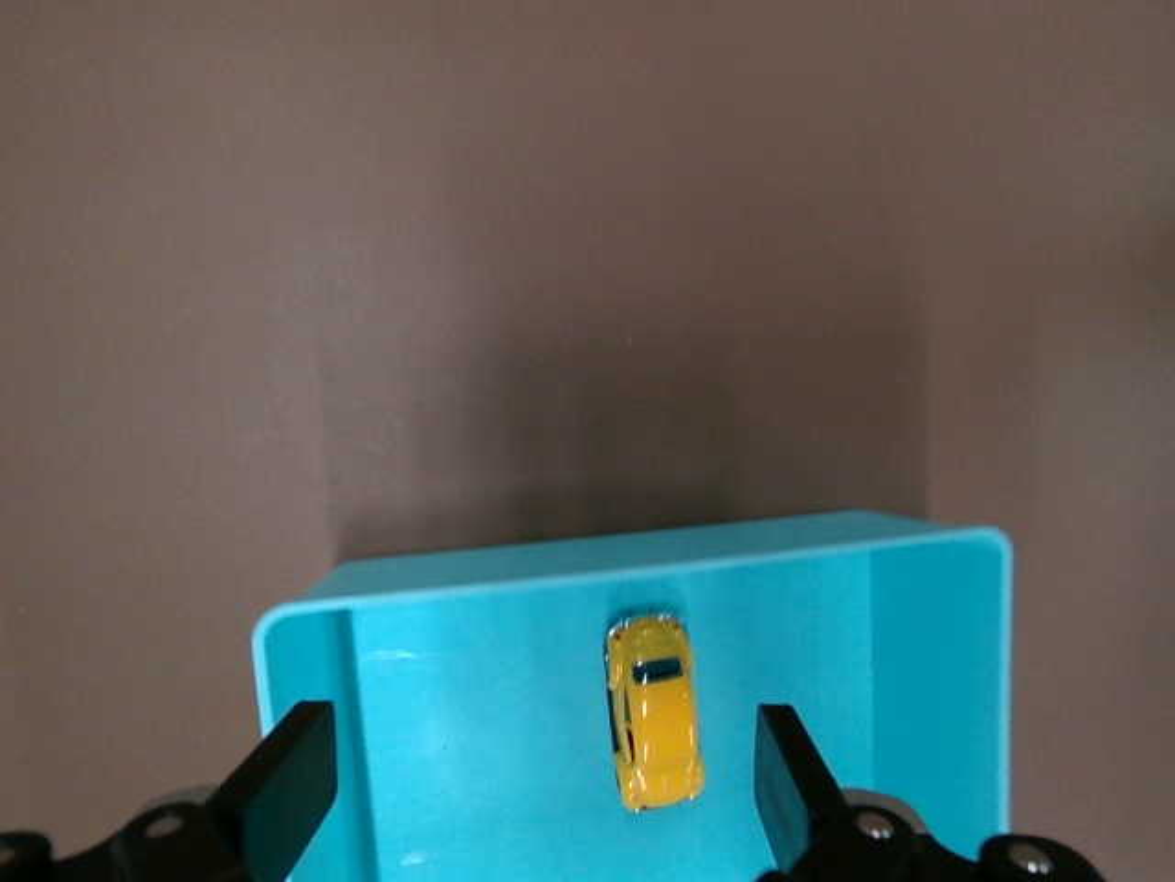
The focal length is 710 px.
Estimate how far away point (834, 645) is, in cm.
41.4
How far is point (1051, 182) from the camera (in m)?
0.417
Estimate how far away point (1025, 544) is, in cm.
43.3
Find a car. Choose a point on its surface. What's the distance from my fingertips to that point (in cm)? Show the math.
Where the fingertips would meet: pixel (548, 718), depth ~ 16.4 cm
Car: pixel (652, 713), depth ~ 35.8 cm
Forward = object depth - fingertip depth = 35.8 - 16.4 = 19.4 cm
Right of the fingertips ~ 4.0 cm
Down from the fingertips ~ 7.1 cm
Straight-line distance = sqrt(forward**2 + right**2 + down**2) = sqrt(19.4**2 + 4.0**2 + 7.1**2) = 21.0 cm
